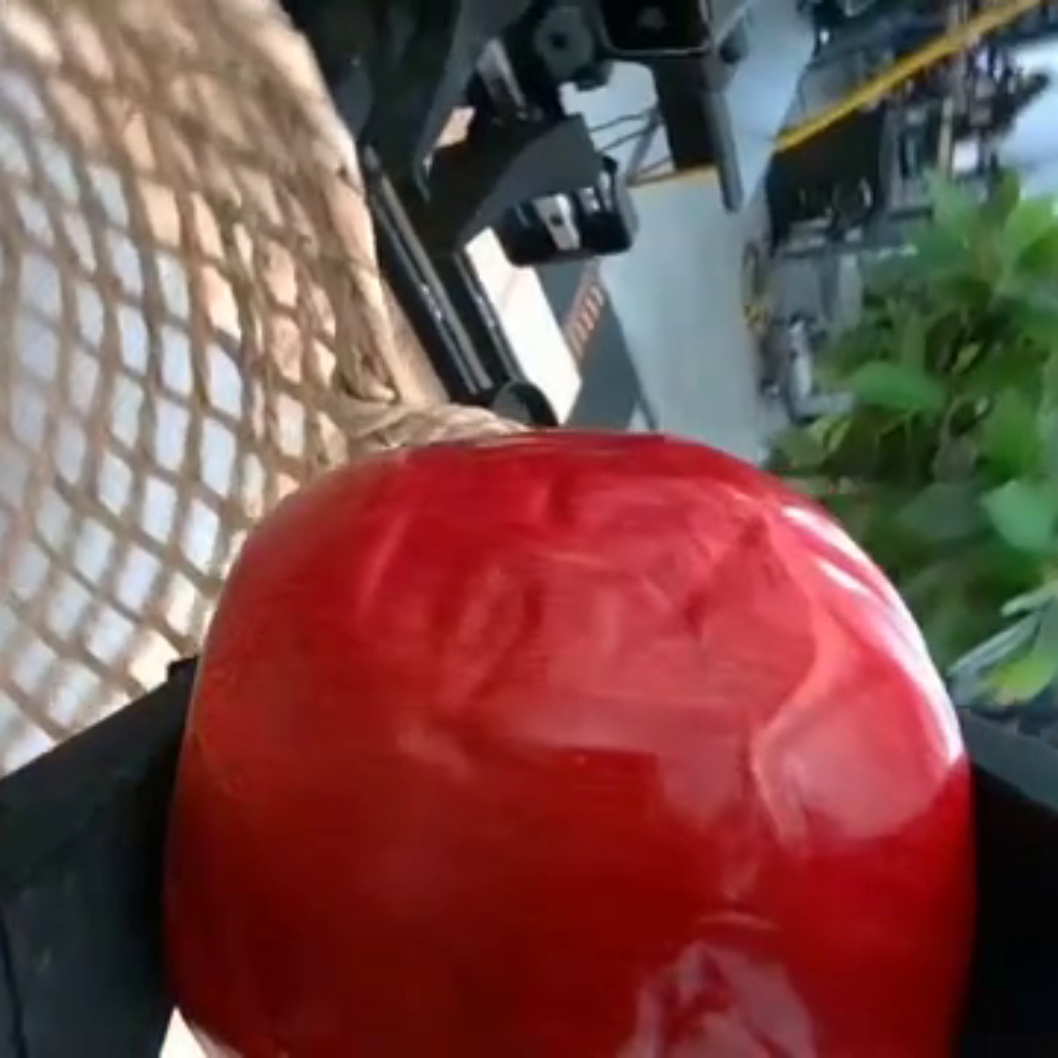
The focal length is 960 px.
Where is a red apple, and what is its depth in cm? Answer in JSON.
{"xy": [574, 806], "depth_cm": 7.0}
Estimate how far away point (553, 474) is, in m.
0.09
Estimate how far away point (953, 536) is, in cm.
41.5
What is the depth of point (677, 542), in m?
0.08
